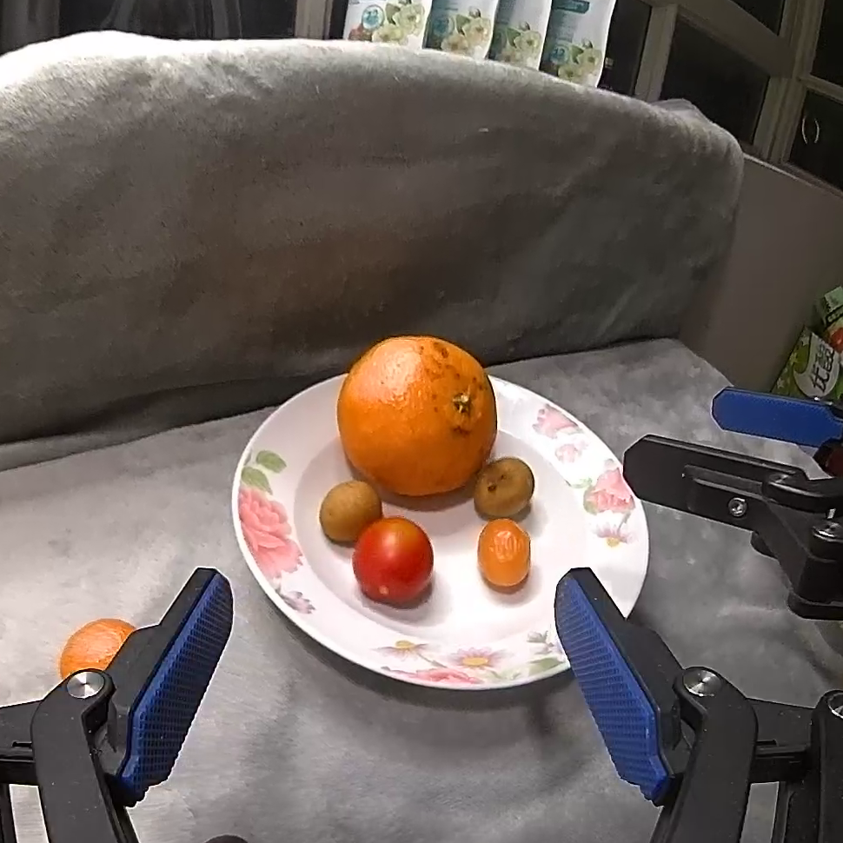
What's the spatial distance between the cherry tomato @ column 392, row 559 and the grey blanket-covered backrest @ column 195, row 222 in millimeters? Roughly is fine.

162 millimetres

Which is nearest the camera out of the white floral plate @ column 612, row 551 and the small mandarin @ column 96, row 645?

the small mandarin

Set the gripper width for the kumquat @ column 504, row 551: how wide is it in millimeters? Roughly is fine.

22 millimetres

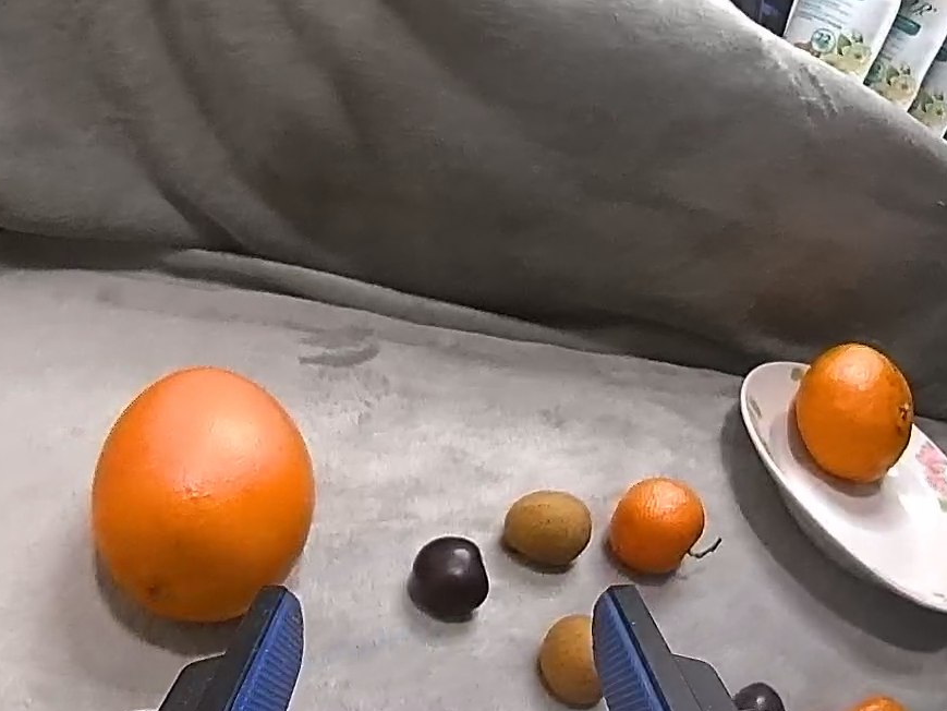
What's the spatial distance between the dark plum @ column 449, row 575 and the kiwi-brown fruit @ column 546, row 527 in millimeters? Roughly is fine.

41 millimetres

Which is nearest the camera out of the dark plum @ column 449, row 575 and the rolled grey blanket @ column 416, row 84?

the dark plum

Set the gripper width for the dark plum @ column 449, row 575: how wide is it in millimeters? Roughly is fine.

25 millimetres

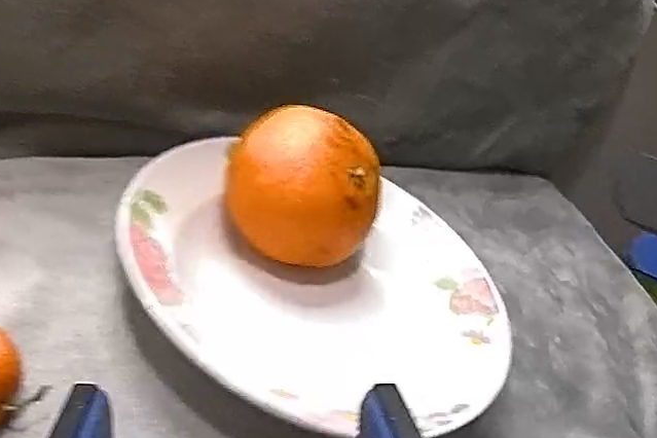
What's the spatial distance between the large orange @ column 303, row 183 and the floral white plate @ column 454, row 376 in millimeters? Roughly is fine.

105 millimetres

Set the gripper width for the large orange @ column 303, row 183: how wide is it in millimeters? Roughly is fine.

70 millimetres

